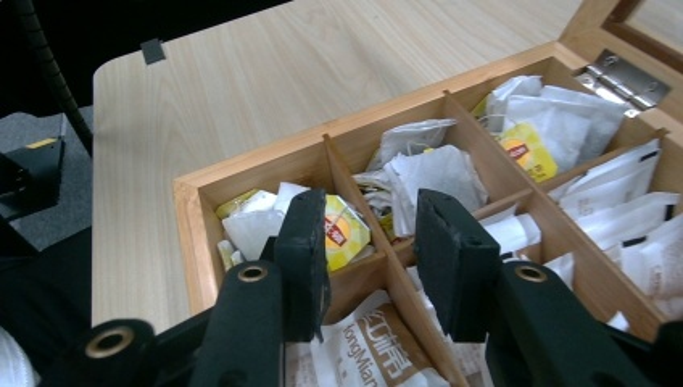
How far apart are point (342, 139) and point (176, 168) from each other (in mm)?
166

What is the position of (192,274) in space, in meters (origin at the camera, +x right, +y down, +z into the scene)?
(-0.060, 0.033, 0.142)

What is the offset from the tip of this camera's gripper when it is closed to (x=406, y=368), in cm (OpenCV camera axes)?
(1.5, 5.7, 1.4)

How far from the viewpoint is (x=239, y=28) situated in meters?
0.39

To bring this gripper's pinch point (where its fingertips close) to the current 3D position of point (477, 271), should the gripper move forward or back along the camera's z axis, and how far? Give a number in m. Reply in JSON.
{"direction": "back", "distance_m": 0.041}

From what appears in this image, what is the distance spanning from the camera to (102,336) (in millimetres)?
56

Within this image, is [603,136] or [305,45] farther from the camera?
[305,45]

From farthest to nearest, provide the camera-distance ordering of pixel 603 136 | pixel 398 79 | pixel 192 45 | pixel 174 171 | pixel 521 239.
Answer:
pixel 192 45
pixel 398 79
pixel 174 171
pixel 603 136
pixel 521 239

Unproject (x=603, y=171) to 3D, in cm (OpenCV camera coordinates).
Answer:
(11.4, -0.9, 15.1)

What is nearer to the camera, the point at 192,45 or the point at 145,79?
the point at 145,79

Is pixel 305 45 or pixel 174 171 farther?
pixel 305 45

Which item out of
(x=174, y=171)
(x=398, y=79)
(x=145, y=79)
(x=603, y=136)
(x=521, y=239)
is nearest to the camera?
(x=521, y=239)

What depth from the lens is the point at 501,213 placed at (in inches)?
5.85

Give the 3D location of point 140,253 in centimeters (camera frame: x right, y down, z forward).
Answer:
(-13.6, 4.1, 23.7)

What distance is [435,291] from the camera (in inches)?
3.33

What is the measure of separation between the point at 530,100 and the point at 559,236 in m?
0.07

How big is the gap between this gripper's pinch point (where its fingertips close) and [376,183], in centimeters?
6.7

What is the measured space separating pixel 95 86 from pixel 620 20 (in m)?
0.44

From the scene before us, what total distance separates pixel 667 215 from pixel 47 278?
16.25 inches

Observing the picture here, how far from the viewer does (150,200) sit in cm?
26.3

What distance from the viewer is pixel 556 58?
194 millimetres

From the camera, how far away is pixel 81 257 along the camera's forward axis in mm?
305

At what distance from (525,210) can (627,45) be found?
0.344 feet

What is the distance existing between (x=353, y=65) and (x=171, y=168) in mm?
186

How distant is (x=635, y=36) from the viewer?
0.17 meters

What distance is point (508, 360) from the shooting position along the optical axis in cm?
6.7

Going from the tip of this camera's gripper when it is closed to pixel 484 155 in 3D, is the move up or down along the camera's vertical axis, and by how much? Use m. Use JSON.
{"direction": "up", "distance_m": 0.025}
